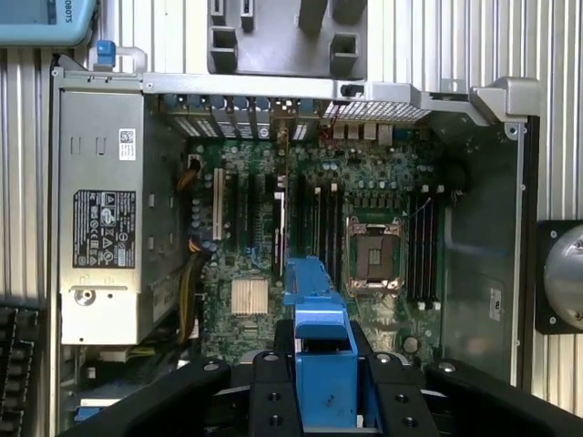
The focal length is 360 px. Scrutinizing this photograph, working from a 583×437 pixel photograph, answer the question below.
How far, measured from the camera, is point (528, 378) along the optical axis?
1.031ft

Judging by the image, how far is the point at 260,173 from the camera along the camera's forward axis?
449mm

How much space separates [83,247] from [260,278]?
8.16 inches

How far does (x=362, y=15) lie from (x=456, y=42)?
13.5cm

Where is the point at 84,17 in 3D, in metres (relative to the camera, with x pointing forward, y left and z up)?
(0.412, 0.241, 0.239)

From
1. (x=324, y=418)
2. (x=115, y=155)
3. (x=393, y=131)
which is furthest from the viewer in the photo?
(x=393, y=131)

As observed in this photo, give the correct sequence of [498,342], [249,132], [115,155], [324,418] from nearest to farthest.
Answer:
1. [324,418]
2. [115,155]
3. [498,342]
4. [249,132]

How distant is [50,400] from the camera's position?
288 mm

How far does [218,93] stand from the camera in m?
0.292

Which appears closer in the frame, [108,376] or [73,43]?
[108,376]

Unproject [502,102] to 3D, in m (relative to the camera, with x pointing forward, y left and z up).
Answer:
(0.314, -0.187, 0.107)

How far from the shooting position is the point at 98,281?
0.294 meters

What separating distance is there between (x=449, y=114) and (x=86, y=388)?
427 millimetres

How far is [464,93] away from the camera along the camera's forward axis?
325 millimetres

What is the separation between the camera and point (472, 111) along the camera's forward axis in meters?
0.325

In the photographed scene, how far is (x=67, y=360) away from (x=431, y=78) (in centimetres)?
52.1

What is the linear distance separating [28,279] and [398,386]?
1.695 feet

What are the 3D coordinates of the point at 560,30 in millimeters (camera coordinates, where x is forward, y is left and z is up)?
(487, -369, 264)

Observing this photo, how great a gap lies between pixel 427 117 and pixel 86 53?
42.0cm

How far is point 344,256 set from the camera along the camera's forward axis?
455 mm

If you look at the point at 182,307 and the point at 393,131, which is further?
the point at 393,131

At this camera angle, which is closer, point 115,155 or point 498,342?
point 115,155

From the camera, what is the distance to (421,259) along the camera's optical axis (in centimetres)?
46.1
